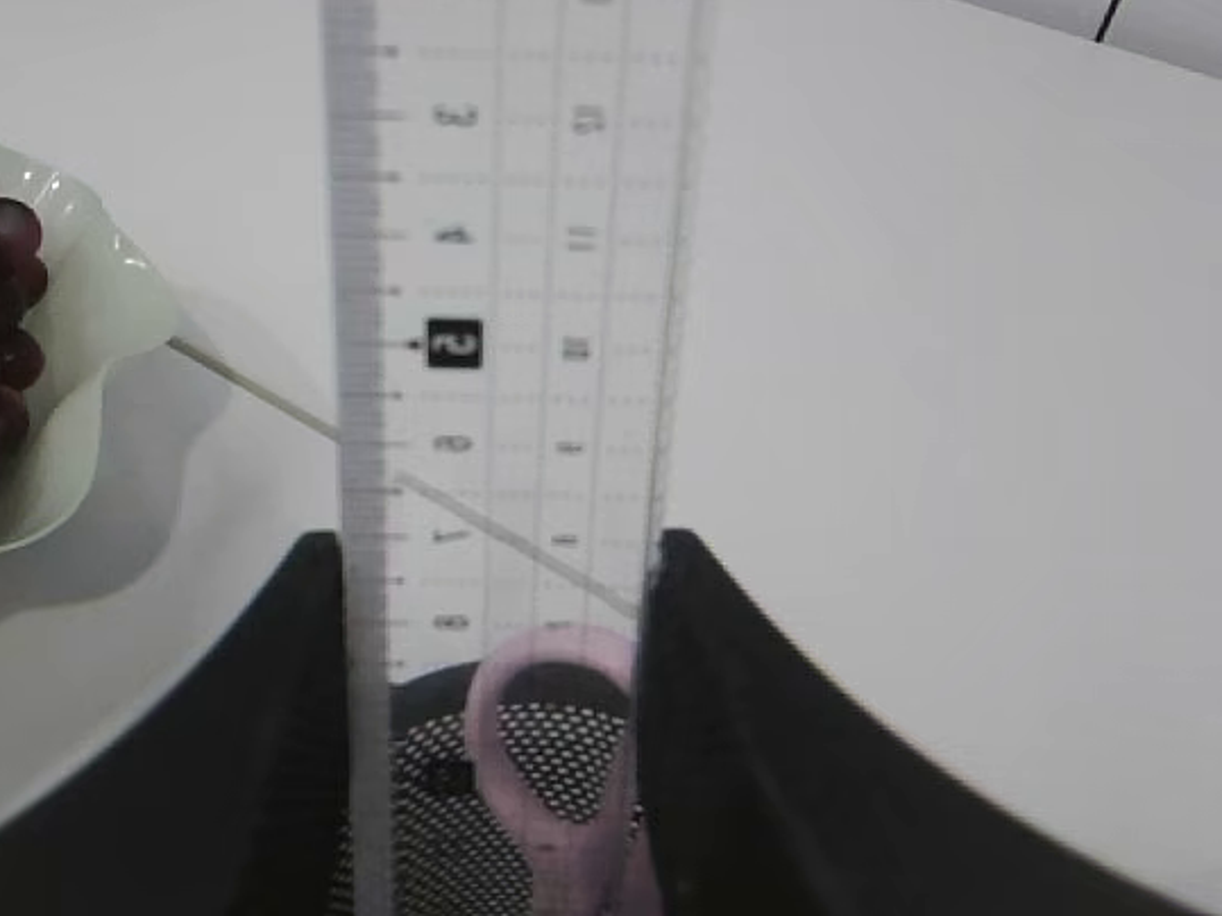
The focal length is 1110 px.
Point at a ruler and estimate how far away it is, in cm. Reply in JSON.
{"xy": [513, 3], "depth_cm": 9.1}
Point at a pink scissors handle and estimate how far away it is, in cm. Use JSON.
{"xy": [570, 842], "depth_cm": 12.4}
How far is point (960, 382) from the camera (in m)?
0.399
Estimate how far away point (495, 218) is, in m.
0.097
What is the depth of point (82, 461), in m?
0.252
